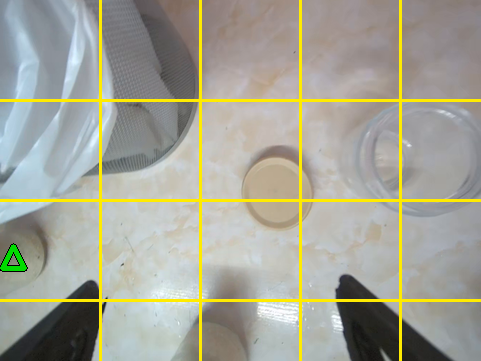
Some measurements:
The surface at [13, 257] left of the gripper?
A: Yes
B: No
A
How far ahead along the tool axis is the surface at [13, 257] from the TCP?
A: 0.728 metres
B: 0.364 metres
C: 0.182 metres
C
